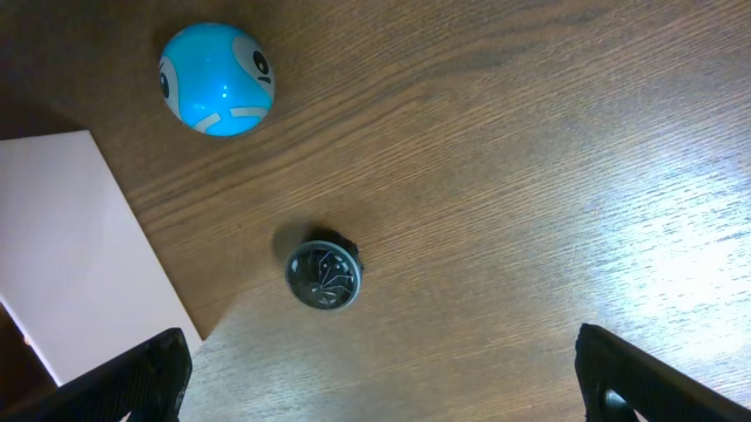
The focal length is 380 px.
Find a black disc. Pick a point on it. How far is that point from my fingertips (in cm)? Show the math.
Where the fingertips would meet: at (371, 349), depth ≈ 9.5 cm
Black disc: at (324, 270), depth ≈ 25.2 cm
Forward = object depth − fingertip depth = 25.2 − 9.5 = 15.7 cm
Right of the fingertips ≈ -3.1 cm
Down from the fingertips ≈ 0.5 cm
Straight-line distance = √(forward² + right² + down²) = √(15.7² + (-3.1)² + 0.5²) = 16.0 cm
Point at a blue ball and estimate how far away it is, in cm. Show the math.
Pixel: (215, 68)
Opposite edges: (160, 79), (273, 79)
Span in the image = 273 − 160 = 113 px
True span ≈ 5.8 cm
Depth = focal length × true span ÷ span in the image = 380 × 5.8 ÷ 113 = 19.5 cm
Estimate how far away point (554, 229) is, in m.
0.244
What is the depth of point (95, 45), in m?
0.254
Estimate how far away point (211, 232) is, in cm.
28.5
